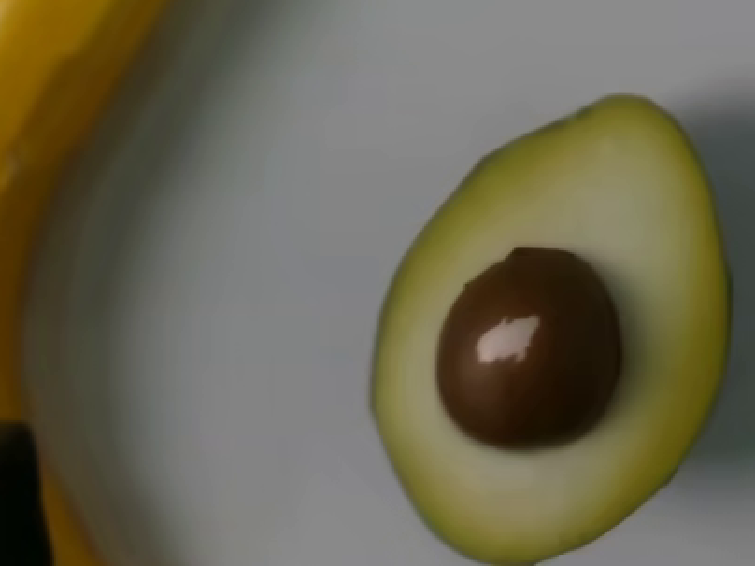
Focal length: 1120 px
**Relative to where the hand is now, is the avocado @ (554, 333) left or right?**
The avocado @ (554, 333)? right.

**How far forward of the tool tip is the avocado @ (554, 333), along the tool axis? Use cm.**
7.4 cm.

